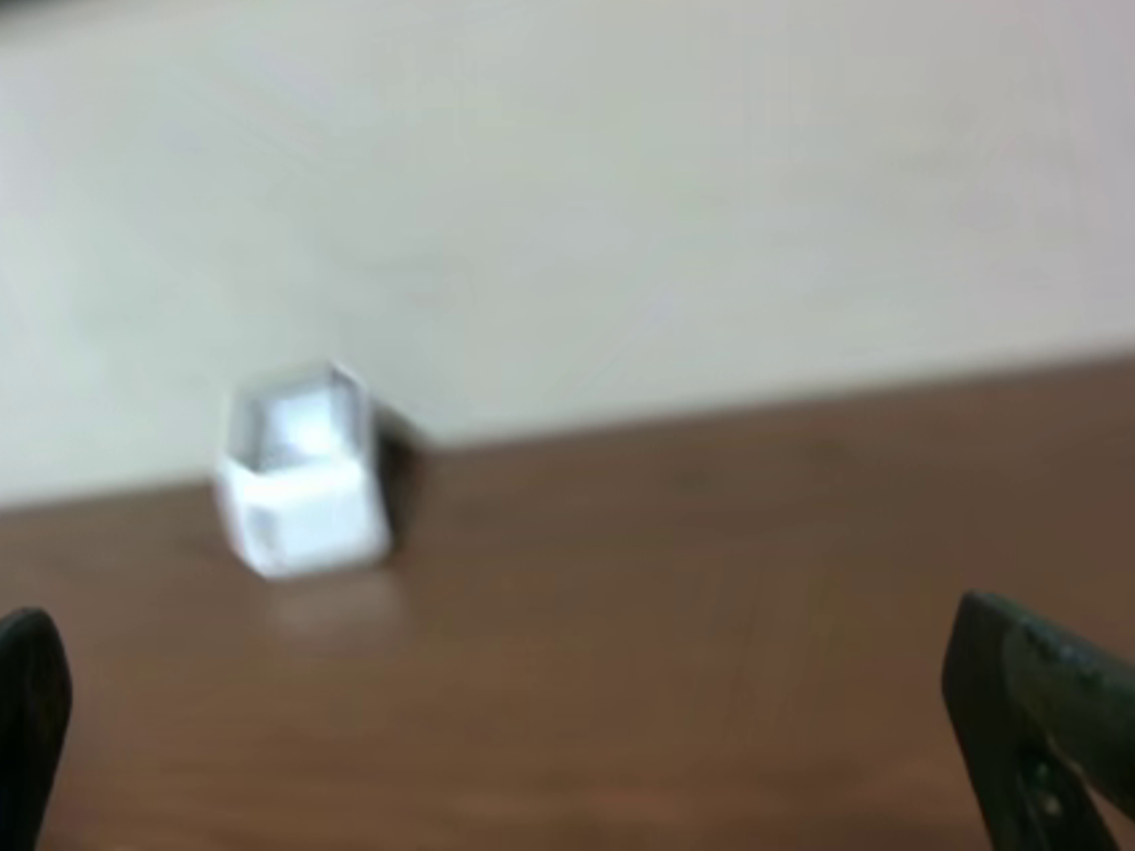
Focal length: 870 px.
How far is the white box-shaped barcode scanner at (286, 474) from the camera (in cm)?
53.0
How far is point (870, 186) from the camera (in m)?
0.550
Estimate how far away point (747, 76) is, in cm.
53.8
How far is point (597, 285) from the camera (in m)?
0.596
